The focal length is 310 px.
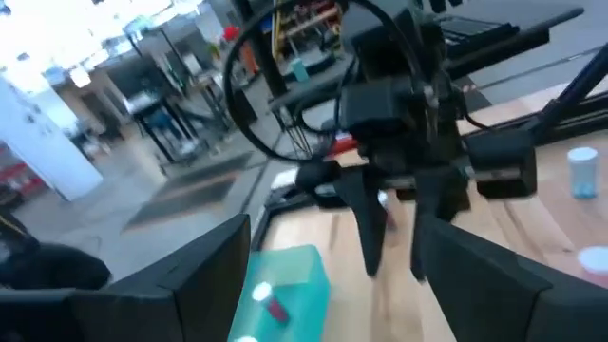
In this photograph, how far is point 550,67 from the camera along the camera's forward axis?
7.374 feet

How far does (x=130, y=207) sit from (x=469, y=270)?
14.284 feet

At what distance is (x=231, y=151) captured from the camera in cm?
393.6

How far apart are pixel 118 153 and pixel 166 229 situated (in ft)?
12.48

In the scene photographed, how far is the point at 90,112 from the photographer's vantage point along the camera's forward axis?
201.34 inches

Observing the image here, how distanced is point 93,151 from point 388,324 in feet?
20.48

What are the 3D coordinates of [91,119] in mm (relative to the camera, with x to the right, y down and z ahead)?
(-3618, -919, 5124)

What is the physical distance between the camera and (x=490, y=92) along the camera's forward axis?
7.527 feet

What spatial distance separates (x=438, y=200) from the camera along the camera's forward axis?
0.708 ft

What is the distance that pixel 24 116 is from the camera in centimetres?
429.3

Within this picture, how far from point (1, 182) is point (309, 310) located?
639.1 cm

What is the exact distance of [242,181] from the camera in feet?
9.86

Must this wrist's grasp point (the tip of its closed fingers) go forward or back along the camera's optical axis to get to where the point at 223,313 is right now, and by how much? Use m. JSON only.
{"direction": "back", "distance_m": 0.028}

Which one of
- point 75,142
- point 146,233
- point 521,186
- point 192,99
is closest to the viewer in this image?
point 521,186

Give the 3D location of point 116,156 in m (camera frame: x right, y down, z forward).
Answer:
(-3.599, -0.333, 5.772)

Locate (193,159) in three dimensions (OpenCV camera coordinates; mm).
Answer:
(-1601, -208, 4338)

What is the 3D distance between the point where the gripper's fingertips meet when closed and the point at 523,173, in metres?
0.17

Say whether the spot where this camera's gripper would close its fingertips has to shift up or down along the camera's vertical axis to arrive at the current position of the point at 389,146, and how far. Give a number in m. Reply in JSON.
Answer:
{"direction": "up", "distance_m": 0.041}

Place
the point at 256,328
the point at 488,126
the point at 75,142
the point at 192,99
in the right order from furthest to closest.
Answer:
the point at 75,142 > the point at 192,99 > the point at 488,126 > the point at 256,328

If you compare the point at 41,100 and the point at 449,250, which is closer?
the point at 449,250

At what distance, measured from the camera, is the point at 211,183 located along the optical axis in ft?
10.86

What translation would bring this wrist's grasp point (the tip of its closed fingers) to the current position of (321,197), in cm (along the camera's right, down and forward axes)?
(0.5, 0.4, 19.6)

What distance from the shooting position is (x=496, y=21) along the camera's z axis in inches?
29.91

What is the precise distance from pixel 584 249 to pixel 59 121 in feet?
20.21

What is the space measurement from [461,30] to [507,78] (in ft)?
6.58

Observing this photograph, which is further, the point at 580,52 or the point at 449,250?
the point at 580,52

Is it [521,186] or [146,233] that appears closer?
[521,186]
